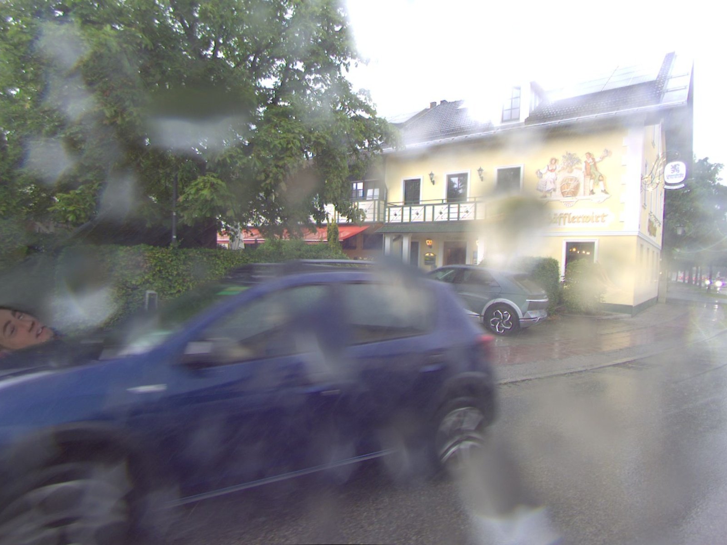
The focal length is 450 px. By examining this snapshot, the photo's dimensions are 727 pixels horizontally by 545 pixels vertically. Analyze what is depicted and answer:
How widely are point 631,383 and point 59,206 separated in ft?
58.1

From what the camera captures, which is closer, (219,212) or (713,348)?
(219,212)

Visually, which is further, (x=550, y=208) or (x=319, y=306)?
(x=550, y=208)

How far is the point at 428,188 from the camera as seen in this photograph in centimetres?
2090

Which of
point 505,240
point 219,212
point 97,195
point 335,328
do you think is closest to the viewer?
point 335,328

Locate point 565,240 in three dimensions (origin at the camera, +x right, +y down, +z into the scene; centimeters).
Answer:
(776, -116, 1764)

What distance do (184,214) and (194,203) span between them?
0.88 feet

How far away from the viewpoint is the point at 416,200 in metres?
21.4

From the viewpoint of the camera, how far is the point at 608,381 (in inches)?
650

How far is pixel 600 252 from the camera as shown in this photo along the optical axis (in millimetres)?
16900

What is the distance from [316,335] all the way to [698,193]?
32.3 metres

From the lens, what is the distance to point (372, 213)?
2204 centimetres

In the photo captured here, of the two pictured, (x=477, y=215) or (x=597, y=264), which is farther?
(x=477, y=215)

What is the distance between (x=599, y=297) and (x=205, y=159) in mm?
14932

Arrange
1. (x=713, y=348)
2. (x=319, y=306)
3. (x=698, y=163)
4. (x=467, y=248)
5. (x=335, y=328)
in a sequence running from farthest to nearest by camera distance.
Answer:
(x=698, y=163), (x=467, y=248), (x=713, y=348), (x=335, y=328), (x=319, y=306)

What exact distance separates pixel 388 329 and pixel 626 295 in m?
16.0

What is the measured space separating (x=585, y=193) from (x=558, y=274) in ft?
9.99

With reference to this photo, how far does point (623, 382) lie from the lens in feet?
53.6

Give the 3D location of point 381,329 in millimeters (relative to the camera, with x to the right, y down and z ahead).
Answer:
(131, 411, 3403)

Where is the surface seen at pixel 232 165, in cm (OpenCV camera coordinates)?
(-222, -174, 749)

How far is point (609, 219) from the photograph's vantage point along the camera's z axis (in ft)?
54.9

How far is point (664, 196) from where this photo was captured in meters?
29.0

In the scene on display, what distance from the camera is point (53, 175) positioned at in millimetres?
7396
